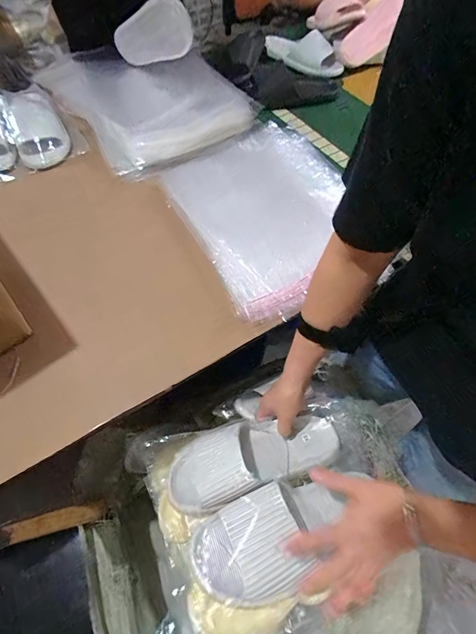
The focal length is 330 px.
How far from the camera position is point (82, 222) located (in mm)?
725

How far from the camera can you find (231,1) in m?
1.533

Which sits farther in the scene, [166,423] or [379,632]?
[166,423]

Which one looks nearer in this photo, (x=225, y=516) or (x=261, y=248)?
(x=225, y=516)

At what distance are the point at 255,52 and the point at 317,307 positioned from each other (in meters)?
0.938

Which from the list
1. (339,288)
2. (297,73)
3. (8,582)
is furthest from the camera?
(297,73)

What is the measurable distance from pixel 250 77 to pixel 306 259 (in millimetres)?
663

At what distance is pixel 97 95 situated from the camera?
0.918 meters

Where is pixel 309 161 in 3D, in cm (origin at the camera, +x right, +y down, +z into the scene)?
(15.6, -34.1, 72.0)

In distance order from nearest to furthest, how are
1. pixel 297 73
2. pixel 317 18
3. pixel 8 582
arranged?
1. pixel 8 582
2. pixel 297 73
3. pixel 317 18

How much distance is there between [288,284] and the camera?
0.576 m

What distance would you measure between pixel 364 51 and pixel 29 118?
0.953 meters

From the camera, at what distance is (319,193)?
69.6 cm

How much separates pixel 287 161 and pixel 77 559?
3.012 feet

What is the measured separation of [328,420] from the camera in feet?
1.756

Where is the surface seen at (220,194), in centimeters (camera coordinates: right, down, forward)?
(-4.0, -27.9, 74.2)

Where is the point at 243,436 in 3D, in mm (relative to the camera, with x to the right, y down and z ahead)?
(8, 180, 488)

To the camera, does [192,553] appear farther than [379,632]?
No

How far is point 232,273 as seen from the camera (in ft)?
1.912

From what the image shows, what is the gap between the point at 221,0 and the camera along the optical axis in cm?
141.3

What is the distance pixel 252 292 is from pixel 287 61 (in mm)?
763

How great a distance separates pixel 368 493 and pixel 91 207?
743 millimetres

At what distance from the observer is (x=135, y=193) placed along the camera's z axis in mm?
732
